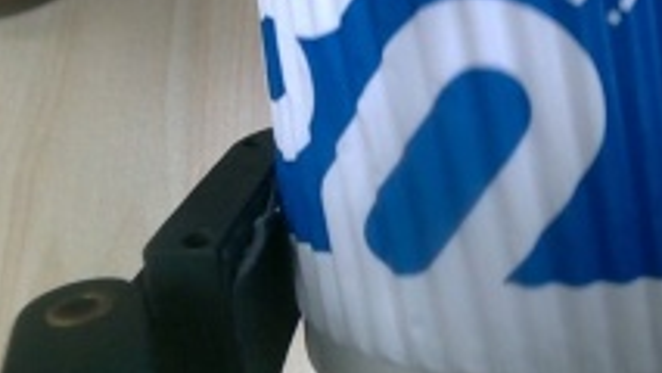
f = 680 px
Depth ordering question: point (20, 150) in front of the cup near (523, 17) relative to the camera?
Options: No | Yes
No
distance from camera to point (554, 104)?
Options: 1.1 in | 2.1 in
2.1 in
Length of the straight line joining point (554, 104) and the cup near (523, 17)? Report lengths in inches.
0.3 in
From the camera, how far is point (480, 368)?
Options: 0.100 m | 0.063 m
0.063 m
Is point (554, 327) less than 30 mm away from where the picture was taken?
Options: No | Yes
No
